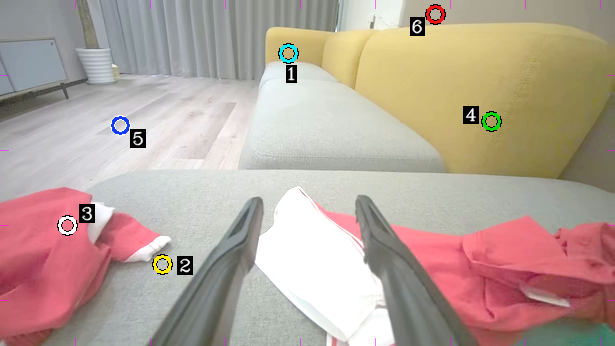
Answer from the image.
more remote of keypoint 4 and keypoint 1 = keypoint 1
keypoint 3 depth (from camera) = 0.18 m
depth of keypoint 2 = 0.23 m
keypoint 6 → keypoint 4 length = 1.02 m
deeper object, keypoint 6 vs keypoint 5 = keypoint 5
